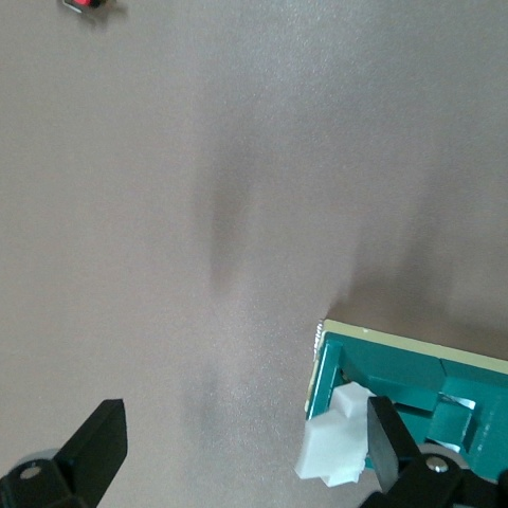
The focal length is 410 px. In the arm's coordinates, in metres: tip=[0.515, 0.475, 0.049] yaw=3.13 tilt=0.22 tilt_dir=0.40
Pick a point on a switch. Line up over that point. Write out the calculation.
Switch: pixel (453, 421)
Going straight down, the gripper lands at: (269, 354)
Error right in the image: about 0.082 m
Error up in the image: about -0.008 m
Image right, in the arm's axes = (cos(yaw), sin(yaw)) = (cos(3.13), sin(3.13)) = (-1.000, 0.012)
Image up, in the arm's axes = (-sin(yaw), cos(yaw)) = (-0.012, -1.000)
Move = error right * image right + error up * image up = 0.082 * (-1.000, 0.012) + (-0.008) * (-0.012, -1.000) = (-0.082, 0.009) m
Target = tip + move = (0.515, 0.475) + (-0.082, 0.009) = (0.433, 0.484) m
Distance to move = sqrt((-0.082)^2 + 0.009^2) = 0.082 m
Already lined up (within 0.02 m)? 0.082 >= 0.02, so no
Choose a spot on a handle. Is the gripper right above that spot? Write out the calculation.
Handle: pixel (333, 434)
Going straight down, the gripper lands at: (269, 354)
Error right in the image: about 0.035 m
Error up in the image: about -0.004 m
Image right, in the arm's axes = (cos(yaw), sin(yaw)) = (cos(3.13), sin(3.13)) = (-1.000, 0.012)
Image up, in the arm's axes = (-sin(yaw), cos(yaw)) = (-0.012, -1.000)
Move = error right * image right + error up * image up = 0.035 * (-1.000, 0.012) + (-0.004) * (-0.012, -1.000) = (-0.035, 0.004) m
Target = tip + move = (0.515, 0.475) + (-0.035, 0.004) = (0.480, 0.479) m
Distance to move = sqrt((-0.035)^2 + 0.004^2) = 0.035 m
Lined up (within 0.02 m)? 0.035 >= 0.02, so no
